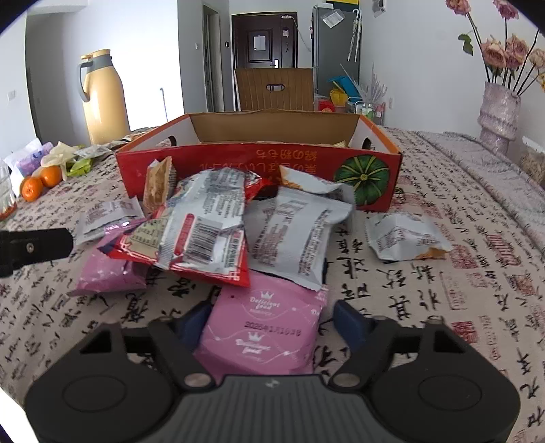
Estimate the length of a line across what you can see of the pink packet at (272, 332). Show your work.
Actual span ≈ 5.5 cm
Opposite edges: (207, 319), (315, 342)
Span in the image = √((315 − 207)² + (342 − 319)²) = 110 px
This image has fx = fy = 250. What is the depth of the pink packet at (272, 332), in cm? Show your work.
Depth = focal length × actual span ÷ span in the image = 250 × 5.5 ÷ 110 = 12.5 cm
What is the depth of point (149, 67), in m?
2.020
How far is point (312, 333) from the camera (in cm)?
11.9
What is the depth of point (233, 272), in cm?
14.9
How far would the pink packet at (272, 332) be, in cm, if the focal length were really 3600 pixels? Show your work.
Depth = focal length × actual span ÷ span in the image = 3600 × 5.5 ÷ 110 = 180.0 cm
